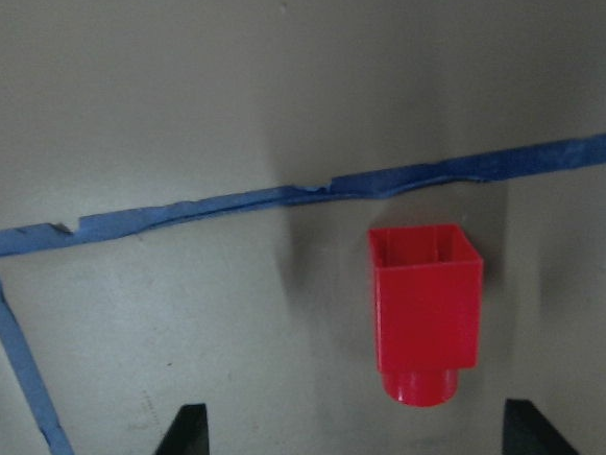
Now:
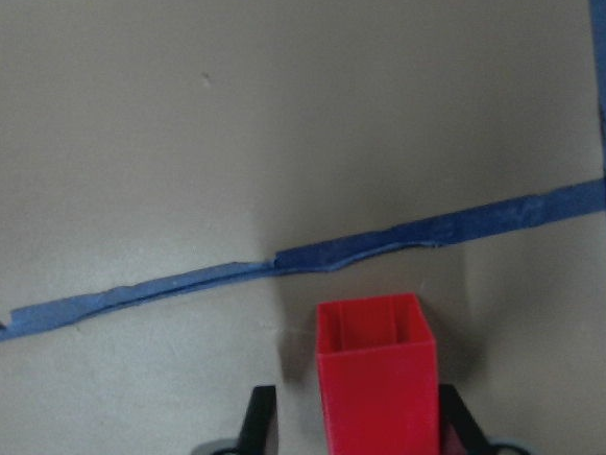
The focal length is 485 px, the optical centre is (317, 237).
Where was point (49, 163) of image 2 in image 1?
[126, 77]
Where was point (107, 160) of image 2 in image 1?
[182, 78]
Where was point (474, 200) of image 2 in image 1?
[520, 140]
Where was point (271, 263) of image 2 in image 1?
[327, 188]
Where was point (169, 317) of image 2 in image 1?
[227, 233]
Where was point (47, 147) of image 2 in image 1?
[125, 62]
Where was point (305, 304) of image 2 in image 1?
[353, 228]
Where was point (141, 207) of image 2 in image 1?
[210, 126]
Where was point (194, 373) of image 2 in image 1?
[245, 286]
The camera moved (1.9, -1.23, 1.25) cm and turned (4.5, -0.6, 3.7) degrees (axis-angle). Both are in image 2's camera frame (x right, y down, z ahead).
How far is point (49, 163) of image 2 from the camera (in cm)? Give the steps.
Match in image 1: (126, 77)
Lens distortion: small
With the camera's turn undone = (126, 77) rotated by (-4.5, 0.6, -3.7) degrees = (127, 131)
Shift in x = 127 - 49 = 78 px
Pixels from centre = 127 - 317 = -190 px
Depth = (focal length × move right - pixels from centre × move ahead) / shift = (485 × 1.9 - (-190) × 1.25) / 78 = (921.5 - (-237.5)) / 78 = 1159 / 78 = 14.9 cm
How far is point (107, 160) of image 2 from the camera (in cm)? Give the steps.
Match in image 1: (182, 78)
Lens distortion: small
With the camera's turn undone = (182, 78) rotated by (-4.5, 0.6, -3.7) degrees = (182, 128)
Shift in x = 182 - 107 = 75 px
Pixels from centre = 182 - 317 = -135 px
Depth = (focal length × move right - pixels from centre × move ahead) / shift = (485 × 1.9 - (-135) × 1.25) / 75 = (921.5 - (-168.75)) / 75 = 1090.25 / 75 = 14.5 cm
